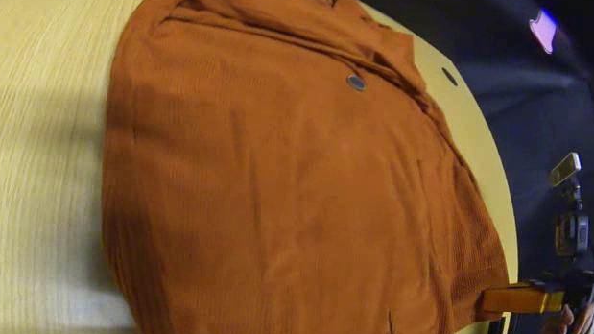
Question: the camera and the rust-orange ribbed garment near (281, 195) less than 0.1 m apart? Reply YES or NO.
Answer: NO

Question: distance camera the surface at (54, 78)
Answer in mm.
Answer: 157 mm

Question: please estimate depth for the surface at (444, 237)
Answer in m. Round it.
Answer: 0.31 m

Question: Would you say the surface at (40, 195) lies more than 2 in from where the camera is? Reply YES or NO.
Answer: YES

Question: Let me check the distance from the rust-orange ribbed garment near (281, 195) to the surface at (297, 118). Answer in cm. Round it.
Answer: 7 cm

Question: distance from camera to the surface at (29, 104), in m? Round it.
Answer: 0.14 m

